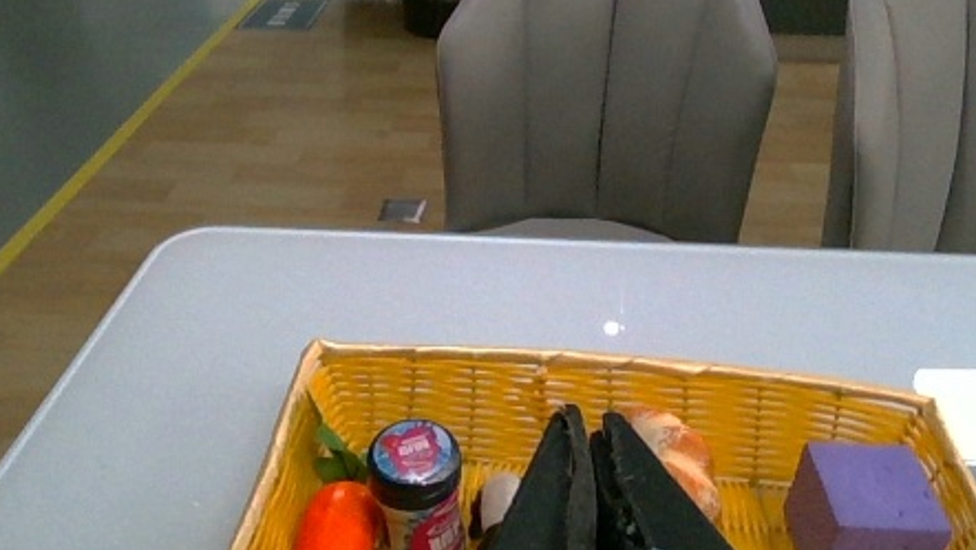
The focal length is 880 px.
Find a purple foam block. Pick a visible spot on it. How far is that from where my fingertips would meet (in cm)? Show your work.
Where the fingertips would meet: pixel (578, 441), depth ≈ 10.2 cm
Purple foam block: pixel (868, 524), depth ≈ 43.7 cm
Ahead = object depth - fingertip depth = 43.7 - 10.2 = 33.5 cm
Right of the fingertips ≈ 17.5 cm
Down from the fingertips ≈ 11.3 cm
Total distance = √(ahead² + right² + down²) = √(33.5² + 17.5² + 11.3²) = 39.4 cm
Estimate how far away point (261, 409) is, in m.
0.616
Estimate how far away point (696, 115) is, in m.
1.039
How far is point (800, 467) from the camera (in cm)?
49.1
